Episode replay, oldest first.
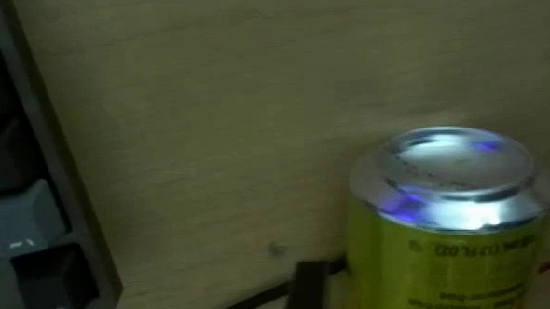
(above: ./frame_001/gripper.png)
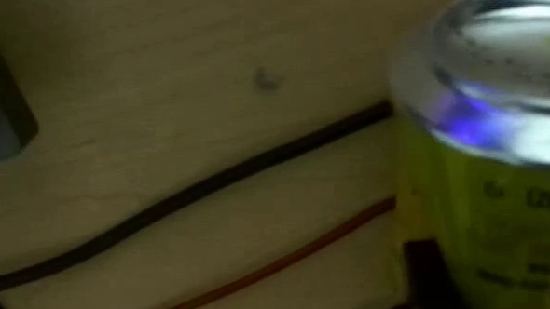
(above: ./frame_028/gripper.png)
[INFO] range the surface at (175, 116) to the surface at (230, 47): 25 millimetres.
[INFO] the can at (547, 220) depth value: 119 millimetres.
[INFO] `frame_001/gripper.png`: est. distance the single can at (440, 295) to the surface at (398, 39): 88 millimetres.
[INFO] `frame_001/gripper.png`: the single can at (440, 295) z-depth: 200 millimetres.
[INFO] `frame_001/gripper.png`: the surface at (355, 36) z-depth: 230 millimetres.
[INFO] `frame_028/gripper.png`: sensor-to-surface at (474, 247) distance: 132 millimetres.
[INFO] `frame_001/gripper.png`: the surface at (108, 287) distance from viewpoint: 225 millimetres.
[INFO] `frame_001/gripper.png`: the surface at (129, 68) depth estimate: 230 millimetres.
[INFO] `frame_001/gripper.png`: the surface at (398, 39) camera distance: 231 millimetres.
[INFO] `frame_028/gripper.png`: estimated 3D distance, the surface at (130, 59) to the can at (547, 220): 112 millimetres.
